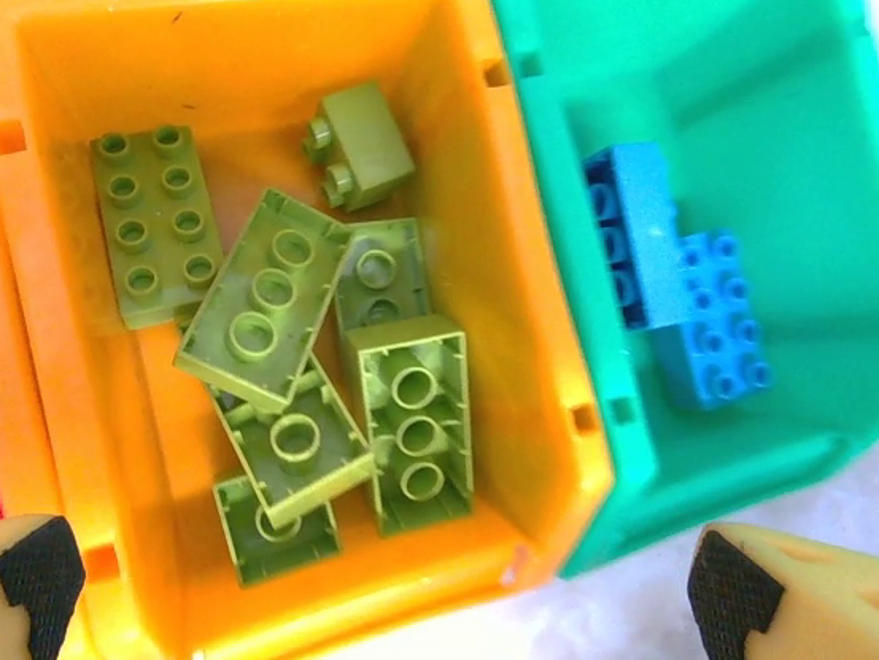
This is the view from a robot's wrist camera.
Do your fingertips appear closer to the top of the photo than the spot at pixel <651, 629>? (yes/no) Yes.
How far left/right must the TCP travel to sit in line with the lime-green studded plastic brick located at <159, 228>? Left by 2.6 inches.
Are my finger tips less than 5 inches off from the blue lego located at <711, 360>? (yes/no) No.
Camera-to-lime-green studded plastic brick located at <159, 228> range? About 7.2 inches.
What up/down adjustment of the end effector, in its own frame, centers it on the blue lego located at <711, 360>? Down by 1.6 inches.
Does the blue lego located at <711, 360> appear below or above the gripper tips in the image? Above.
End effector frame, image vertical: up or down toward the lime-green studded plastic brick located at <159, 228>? Up.
